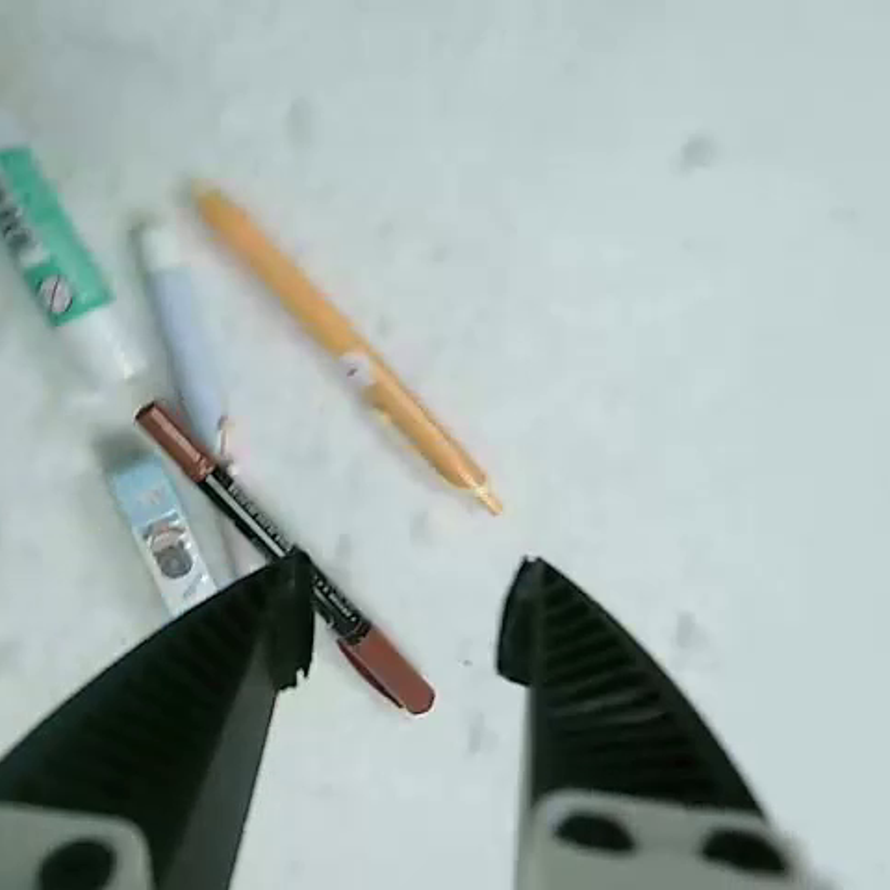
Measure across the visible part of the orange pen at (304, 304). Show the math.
Real size ≈ 15.5 cm
Edges: (193, 185), (499, 513)
Apparent size = √((499 - 193)² + (513 - 185)²) = 449 px
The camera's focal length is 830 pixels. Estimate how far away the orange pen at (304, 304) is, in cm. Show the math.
Depth = focal length × real size / apparent size = 830 × 15.5 / 449 = 28.7 cm
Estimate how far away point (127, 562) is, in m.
0.265
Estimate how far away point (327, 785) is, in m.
0.298
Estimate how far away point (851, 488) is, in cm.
36.7
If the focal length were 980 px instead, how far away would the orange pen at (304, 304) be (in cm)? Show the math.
Depth = focal length × real size / apparent size = 980 × 15.5 / 449 = 33.8 cm
